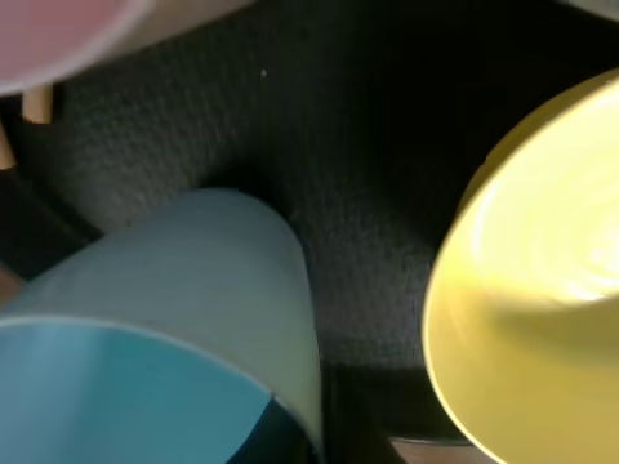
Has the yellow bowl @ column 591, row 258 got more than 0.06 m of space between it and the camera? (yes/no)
Yes.
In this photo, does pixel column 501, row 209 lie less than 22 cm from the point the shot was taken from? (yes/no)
Yes.
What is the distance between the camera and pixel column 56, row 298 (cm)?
About 7.0 cm.
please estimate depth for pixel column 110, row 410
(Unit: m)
About 0.115 m.
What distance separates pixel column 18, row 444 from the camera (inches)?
About 3.9 in.
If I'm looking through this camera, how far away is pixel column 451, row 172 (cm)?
About 12.5 cm.
